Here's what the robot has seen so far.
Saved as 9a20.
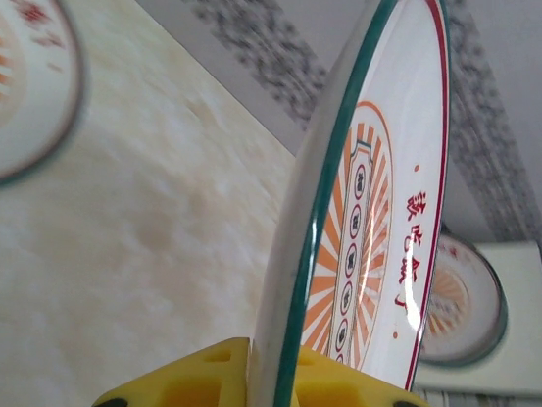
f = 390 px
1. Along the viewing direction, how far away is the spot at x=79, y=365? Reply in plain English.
From the lens, the spot at x=79, y=365 is about 23.3 centimeters away.
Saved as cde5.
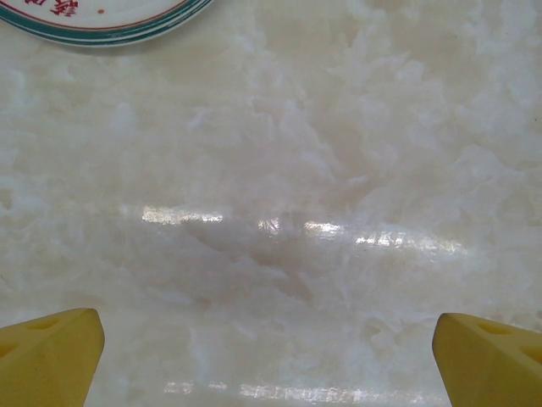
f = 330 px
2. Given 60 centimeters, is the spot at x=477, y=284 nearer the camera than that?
Yep
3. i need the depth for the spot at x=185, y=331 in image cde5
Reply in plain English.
The camera sees the spot at x=185, y=331 in image cde5 at a depth of 22.8 centimeters.
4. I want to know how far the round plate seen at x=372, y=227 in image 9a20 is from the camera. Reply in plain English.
The round plate seen at x=372, y=227 in image 9a20 appears at a camera distance of 16.5 centimeters.
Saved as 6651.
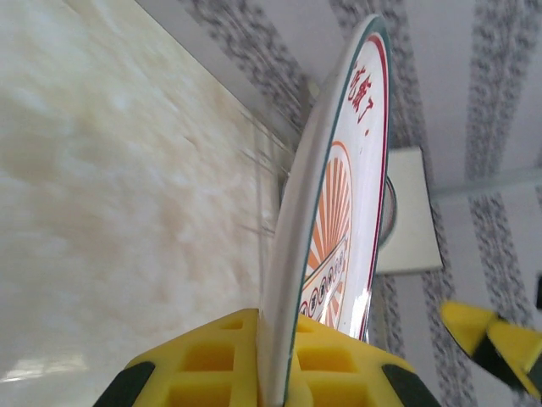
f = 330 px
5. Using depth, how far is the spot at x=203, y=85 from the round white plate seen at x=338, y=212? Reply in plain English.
distance from the spot at x=203, y=85 to the round white plate seen at x=338, y=212 is roughly 32.0 centimeters
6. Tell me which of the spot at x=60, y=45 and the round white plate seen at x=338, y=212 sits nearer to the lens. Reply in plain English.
Looking at the spot at x=60, y=45 and the round white plate seen at x=338, y=212, what sits nearer the lens is the round white plate seen at x=338, y=212.
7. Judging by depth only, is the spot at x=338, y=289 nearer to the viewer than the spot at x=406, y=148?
Yep
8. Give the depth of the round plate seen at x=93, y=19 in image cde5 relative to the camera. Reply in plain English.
Relative to the camera, the round plate seen at x=93, y=19 in image cde5 sits at a depth of 19.8 centimeters.
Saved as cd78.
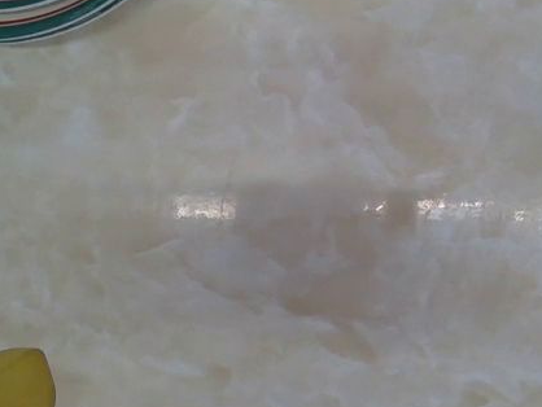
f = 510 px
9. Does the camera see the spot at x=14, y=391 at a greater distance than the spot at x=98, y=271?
Nope
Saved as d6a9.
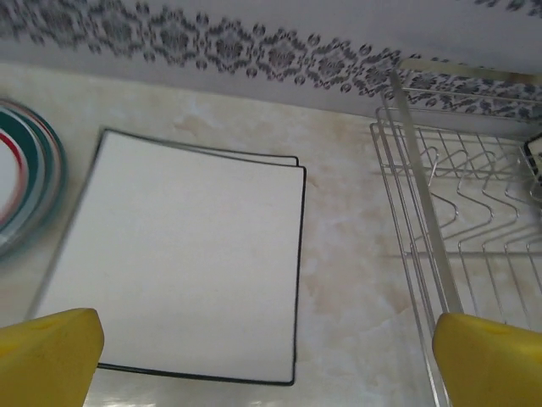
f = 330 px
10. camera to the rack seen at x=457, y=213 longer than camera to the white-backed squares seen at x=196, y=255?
Yep
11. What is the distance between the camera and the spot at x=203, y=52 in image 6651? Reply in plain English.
The spot at x=203, y=52 in image 6651 is at a depth of 39.7 centimeters.
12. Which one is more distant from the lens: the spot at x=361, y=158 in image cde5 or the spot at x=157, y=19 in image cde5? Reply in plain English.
Seen from the camera, of the spot at x=361, y=158 in image cde5 and the spot at x=157, y=19 in image cde5 the further one is the spot at x=361, y=158 in image cde5.
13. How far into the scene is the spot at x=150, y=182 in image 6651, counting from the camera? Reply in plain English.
Seen from the camera, the spot at x=150, y=182 in image 6651 lies at a depth of 30.8 centimeters.
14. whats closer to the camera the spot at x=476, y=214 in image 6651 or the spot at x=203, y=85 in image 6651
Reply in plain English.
In the comparison between the spot at x=476, y=214 in image 6651 and the spot at x=203, y=85 in image 6651, the closer to the camera is the spot at x=203, y=85 in image 6651.
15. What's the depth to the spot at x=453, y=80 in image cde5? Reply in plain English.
In camera coordinates, the spot at x=453, y=80 in image cde5 has a depth of 23.5 centimeters.
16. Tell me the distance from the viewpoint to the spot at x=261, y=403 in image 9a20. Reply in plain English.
From where the picture was taken, the spot at x=261, y=403 in image 9a20 is about 5.7 centimeters away.
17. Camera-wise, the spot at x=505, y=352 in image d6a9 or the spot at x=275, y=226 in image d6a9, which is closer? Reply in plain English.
When the spot at x=505, y=352 in image d6a9 and the spot at x=275, y=226 in image d6a9 are compared by distance to the camera, the closer is the spot at x=505, y=352 in image d6a9.
